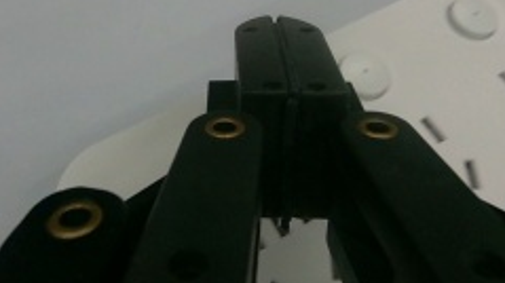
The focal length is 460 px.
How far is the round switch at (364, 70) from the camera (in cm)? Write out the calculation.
True span ~ 1.5 cm
Opposite edges: (351, 53), (383, 94)
Span in pixels = sqrt((383 - 351)**2 + (94 - 53)**2) = 52 px
Distance = focal length * true span / span in pixels = 460 * 1.5 / 52 = 13.3 cm
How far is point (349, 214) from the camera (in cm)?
7.5
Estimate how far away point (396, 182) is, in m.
0.065
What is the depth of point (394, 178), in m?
0.065
